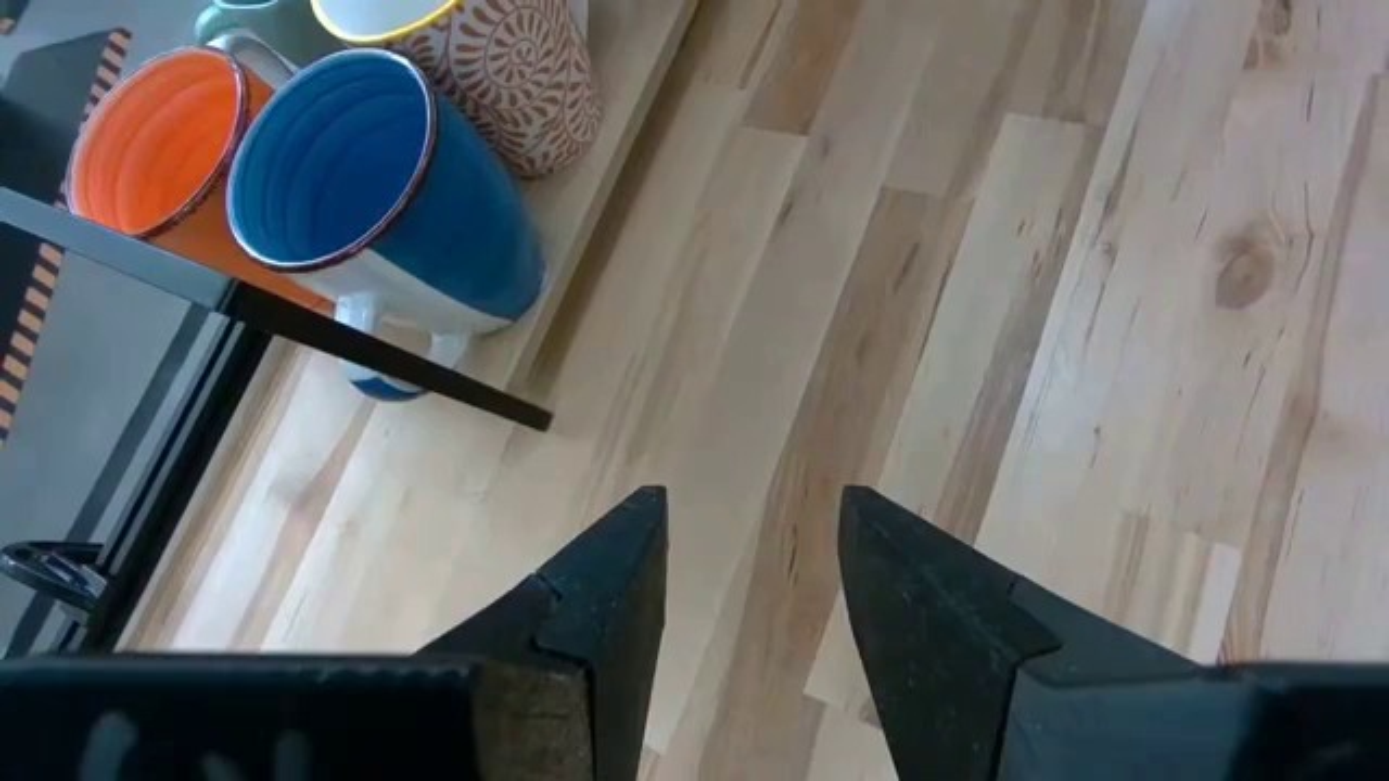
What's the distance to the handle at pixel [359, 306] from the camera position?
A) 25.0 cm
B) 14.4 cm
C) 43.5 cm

A

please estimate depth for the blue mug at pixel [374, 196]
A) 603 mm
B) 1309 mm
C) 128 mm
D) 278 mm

D

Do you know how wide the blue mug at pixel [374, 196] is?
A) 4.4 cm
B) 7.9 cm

B

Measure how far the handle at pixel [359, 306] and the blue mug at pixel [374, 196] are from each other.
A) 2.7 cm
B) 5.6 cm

B

